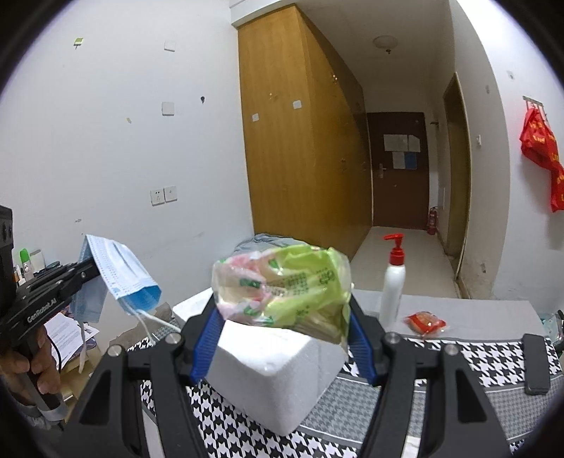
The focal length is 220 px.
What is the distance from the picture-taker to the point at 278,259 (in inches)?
3.88

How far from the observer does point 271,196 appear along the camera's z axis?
5.303 feet

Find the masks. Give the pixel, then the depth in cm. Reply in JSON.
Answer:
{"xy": [121, 270], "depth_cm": 13.6}

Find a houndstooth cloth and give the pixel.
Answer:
[501, 359]

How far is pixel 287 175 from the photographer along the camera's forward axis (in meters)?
1.490

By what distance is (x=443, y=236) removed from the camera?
2412mm

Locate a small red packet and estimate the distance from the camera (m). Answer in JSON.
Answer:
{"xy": [424, 323], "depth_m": 0.335}

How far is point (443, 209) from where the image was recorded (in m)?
2.440

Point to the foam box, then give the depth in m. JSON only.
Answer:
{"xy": [274, 373], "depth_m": 0.147}

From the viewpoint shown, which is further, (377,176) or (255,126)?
(377,176)

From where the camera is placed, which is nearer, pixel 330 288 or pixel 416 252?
pixel 330 288

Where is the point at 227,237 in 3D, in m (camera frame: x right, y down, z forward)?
(-0.400, -0.015, 1.534)

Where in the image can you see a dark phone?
(535, 362)

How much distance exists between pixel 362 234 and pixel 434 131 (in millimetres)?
2228

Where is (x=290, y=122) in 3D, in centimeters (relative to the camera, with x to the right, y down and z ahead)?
(5.7, -80.8, 133.9)

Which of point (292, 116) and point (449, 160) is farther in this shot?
point (449, 160)

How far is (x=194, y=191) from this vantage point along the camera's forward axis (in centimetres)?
125.2

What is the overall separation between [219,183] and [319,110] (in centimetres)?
90.0

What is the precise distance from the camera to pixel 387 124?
299.5 cm

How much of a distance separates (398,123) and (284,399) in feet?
13.009

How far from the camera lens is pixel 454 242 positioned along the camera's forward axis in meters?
2.058

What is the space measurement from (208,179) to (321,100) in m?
1.026
